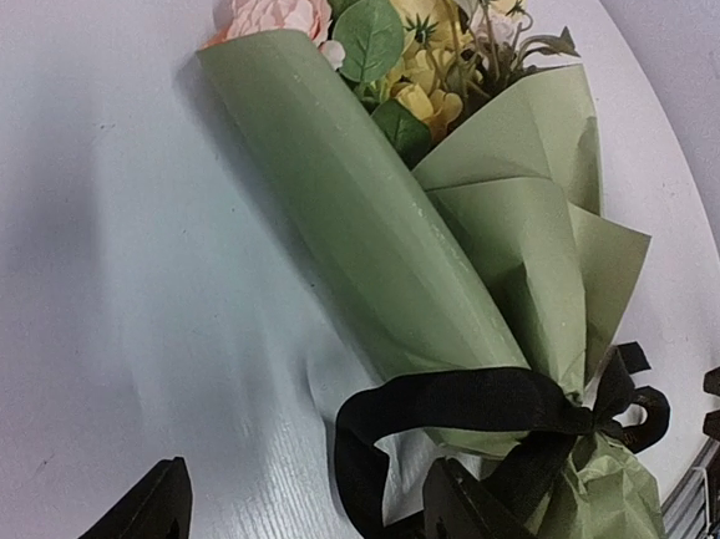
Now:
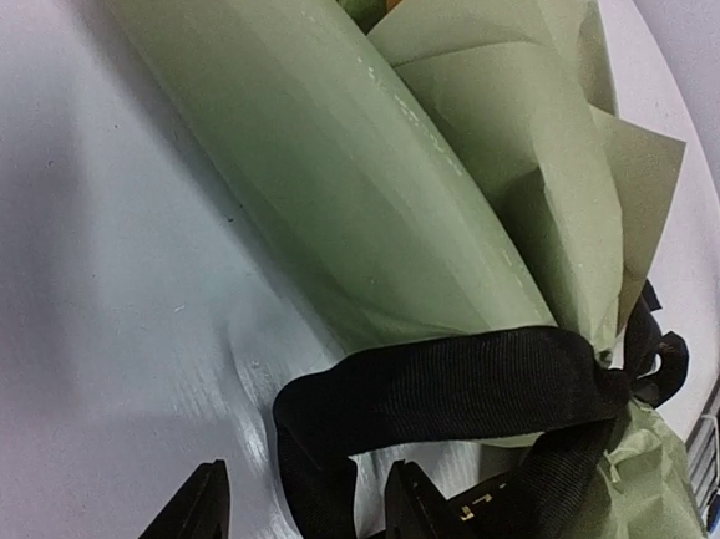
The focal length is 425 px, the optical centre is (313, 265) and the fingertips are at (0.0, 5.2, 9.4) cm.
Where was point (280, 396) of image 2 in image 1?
[341, 408]
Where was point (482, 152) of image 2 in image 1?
[487, 251]
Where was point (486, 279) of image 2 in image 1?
[479, 335]
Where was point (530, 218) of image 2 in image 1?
[515, 296]
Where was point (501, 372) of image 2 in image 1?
[488, 394]
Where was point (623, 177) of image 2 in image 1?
[598, 263]
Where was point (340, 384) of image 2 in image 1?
[383, 397]
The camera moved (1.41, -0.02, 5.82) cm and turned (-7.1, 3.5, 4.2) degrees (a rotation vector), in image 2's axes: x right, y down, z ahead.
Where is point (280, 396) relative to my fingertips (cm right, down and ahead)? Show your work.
In image 1: (341, 408)
Lens distortion: small
With the camera's turn undone = (341, 408) rotated by (7.1, -3.5, -4.2) degrees = (323, 350)
Disparity in y = 350 - 396 = -46 px
Pixels from centre = 350 - 265 = 85 px
Depth = (focal length * move down - pixels from centre * move ahead) / disparity = (425 * (-0.02) - 85 * 5.82) / (-46) = (-8.5 - 494.7) / (-46) = -503.2 / (-46) = 10.9 cm
Right of the camera = (x - centre x) * depth / focal length = (280 - 313) * 10.9 / 425 = -0.8 cm
Down from the camera = (y - centre y) * depth / focal length = (396 - 265) * 10.9 / 425 = 3.4 cm
Offset = (right, down, depth) - fingertips = (-0.8, 3.4, 10.9) - (0.0, 5.2, 9.4) = (-0.8, -1.8, 1.5) cm
Would the fingertips close on that exact spot? no
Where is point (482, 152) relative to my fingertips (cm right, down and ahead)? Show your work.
In image 1: (487, 251)
Lens distortion: too large to triangulate
Depth by eye ~ 10.7 cm
Right of the camera ~ 4.6 cm
Down from the camera ~ -3.1 cm
Offset = (right, down, depth) - fingertips = (4.6, -3.1, 10.7) - (0.0, 5.2, 9.4) = (4.6, -8.3, 1.3) cm
Would the fingertips close on that exact spot? no
